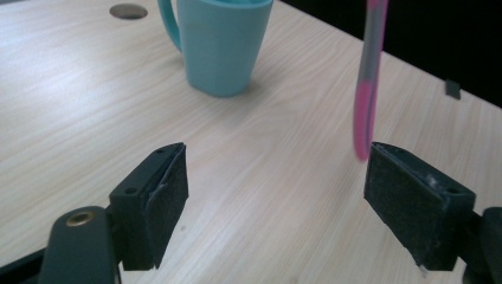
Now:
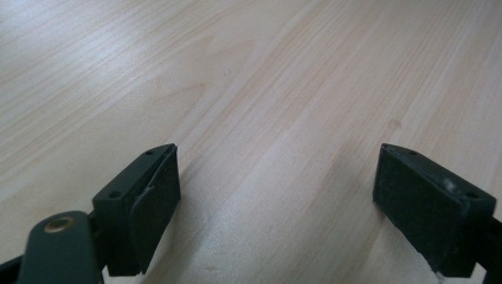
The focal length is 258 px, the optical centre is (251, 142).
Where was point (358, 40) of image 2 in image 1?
[280, 202]
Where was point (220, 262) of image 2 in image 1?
out of view
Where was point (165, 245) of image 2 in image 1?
out of view
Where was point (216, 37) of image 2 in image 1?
hidden
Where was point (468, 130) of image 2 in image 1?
out of view
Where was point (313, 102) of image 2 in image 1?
[241, 258]
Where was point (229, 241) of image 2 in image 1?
out of view
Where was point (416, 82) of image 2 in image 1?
[313, 242]
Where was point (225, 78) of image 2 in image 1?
[181, 232]
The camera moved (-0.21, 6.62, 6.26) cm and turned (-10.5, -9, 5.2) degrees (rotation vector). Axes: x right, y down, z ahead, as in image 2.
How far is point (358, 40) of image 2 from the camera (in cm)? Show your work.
Same point in image 1: (280, 202)
Lens distortion: small
Without the rotation = (280, 202) rotated by (10.5, 9, -5.2) degrees = (324, 150)
Disparity in y = 150 - 40 = 110 px
Pixels from centre = 150 - 142 = 8 px
Depth = (focal length × move down - pixels from centre × move ahead) / disparity = (258 × 6.62 - 8 × 6.26) / 110 = (1707.96 - 50.08) / 110 = 1657.88 / 110 = 15.1 cm
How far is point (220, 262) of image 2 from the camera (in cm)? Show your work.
Same point in image 1: out of view, so can't triangulate
Depth by eye ≈ 9.3 cm
